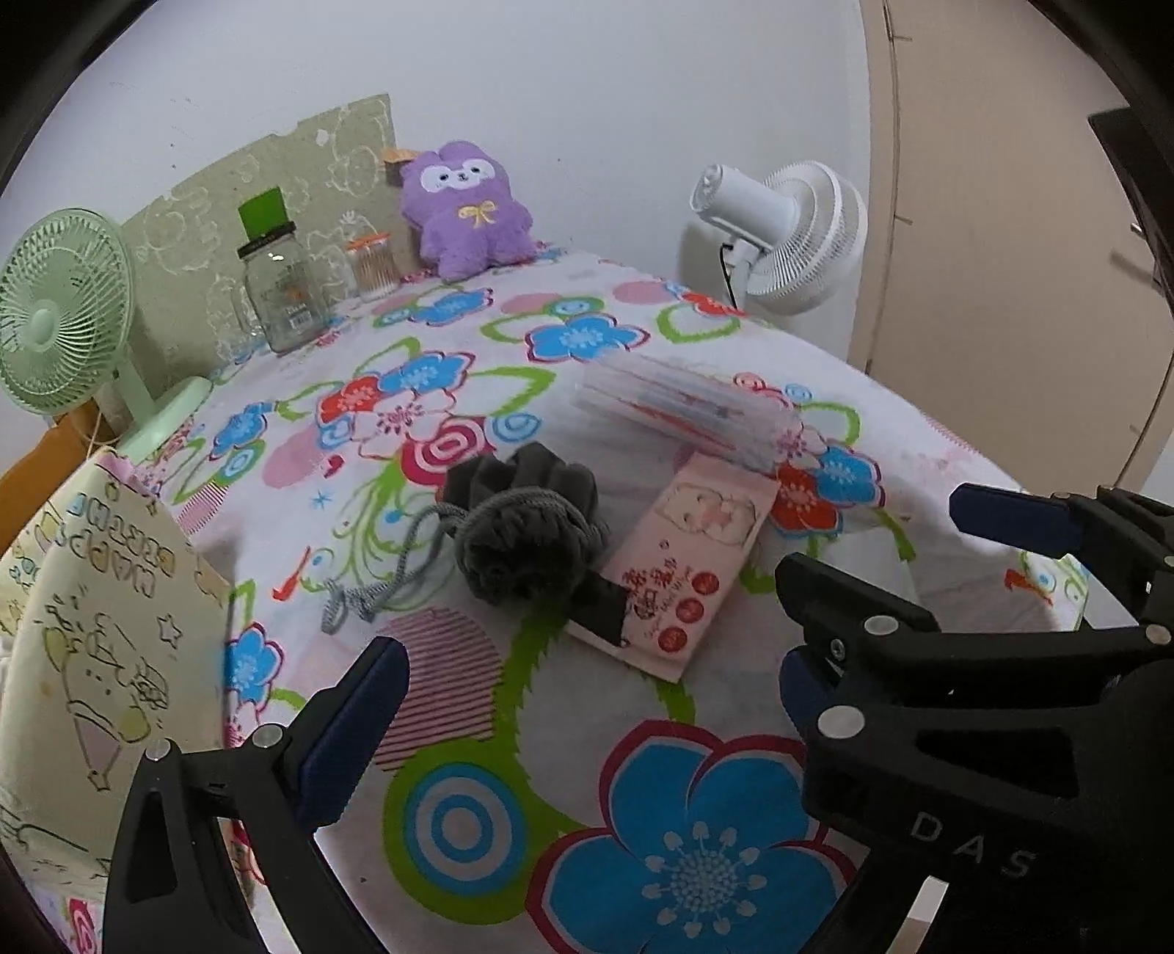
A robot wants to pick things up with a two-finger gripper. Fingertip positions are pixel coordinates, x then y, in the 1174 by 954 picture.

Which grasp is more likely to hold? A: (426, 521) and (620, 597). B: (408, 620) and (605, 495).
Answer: B

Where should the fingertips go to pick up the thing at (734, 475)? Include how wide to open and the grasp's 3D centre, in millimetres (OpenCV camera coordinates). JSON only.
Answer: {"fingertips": [[640, 484], [798, 524]], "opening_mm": 65, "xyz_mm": [49, -4, 170]}

